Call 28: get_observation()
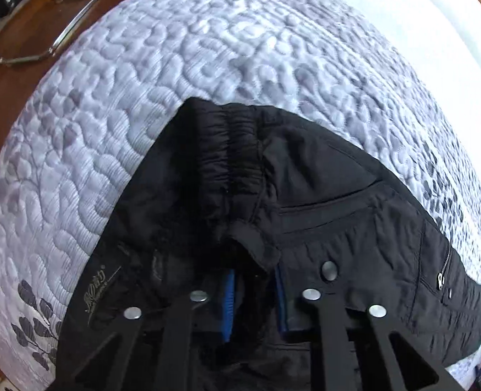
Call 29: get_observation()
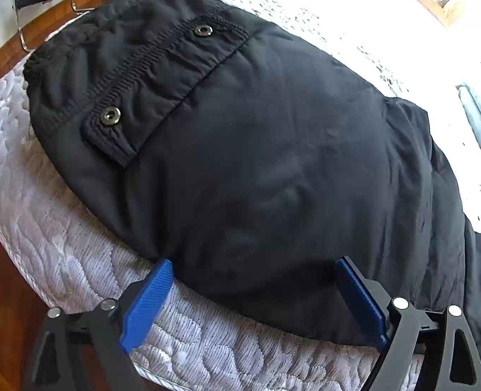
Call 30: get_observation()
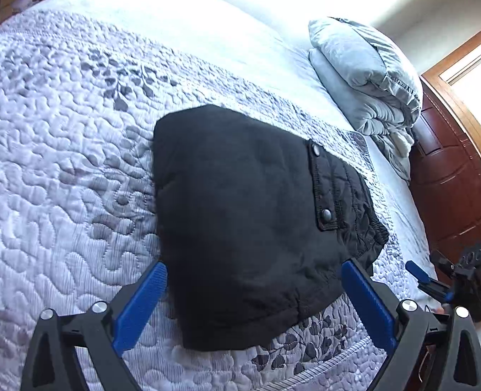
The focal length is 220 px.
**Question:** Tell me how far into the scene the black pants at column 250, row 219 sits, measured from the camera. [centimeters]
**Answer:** 18.5

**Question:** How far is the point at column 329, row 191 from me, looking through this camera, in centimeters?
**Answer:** 27.9

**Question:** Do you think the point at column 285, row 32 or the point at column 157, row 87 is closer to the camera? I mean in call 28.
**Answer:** point at column 157, row 87

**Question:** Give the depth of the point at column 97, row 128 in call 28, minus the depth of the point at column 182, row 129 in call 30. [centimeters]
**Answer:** -9.2

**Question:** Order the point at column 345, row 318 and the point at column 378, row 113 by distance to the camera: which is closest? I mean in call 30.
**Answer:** point at column 345, row 318

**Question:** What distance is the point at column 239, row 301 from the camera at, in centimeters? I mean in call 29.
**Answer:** 11.9

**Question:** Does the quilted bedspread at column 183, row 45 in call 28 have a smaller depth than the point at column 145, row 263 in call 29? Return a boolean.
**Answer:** false

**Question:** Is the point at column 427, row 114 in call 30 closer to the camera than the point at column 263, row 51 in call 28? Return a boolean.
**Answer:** false

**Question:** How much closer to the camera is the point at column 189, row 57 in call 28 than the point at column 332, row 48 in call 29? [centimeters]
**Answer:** 13.5

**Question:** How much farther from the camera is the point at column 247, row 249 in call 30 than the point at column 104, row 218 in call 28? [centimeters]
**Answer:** 3.9

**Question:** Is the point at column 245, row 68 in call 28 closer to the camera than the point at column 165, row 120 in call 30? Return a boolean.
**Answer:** true

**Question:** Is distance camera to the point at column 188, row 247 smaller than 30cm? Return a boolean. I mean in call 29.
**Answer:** true

